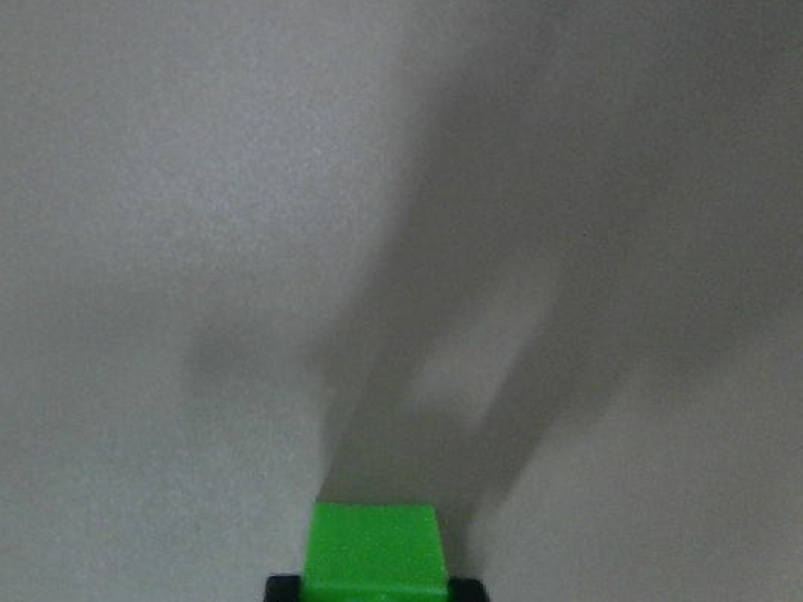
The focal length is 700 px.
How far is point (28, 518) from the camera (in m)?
0.191
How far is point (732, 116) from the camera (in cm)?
15.9
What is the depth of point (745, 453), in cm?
17.4
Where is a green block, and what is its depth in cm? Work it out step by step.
Position in the image: (375, 547)
Edges: (307, 552), (442, 552)
Size in the image = 442 - 307 = 135 px
True size ~ 3.1 cm
Distance = focal length * true size / size in the image = 700 * 3.1 / 135 = 16.1 cm
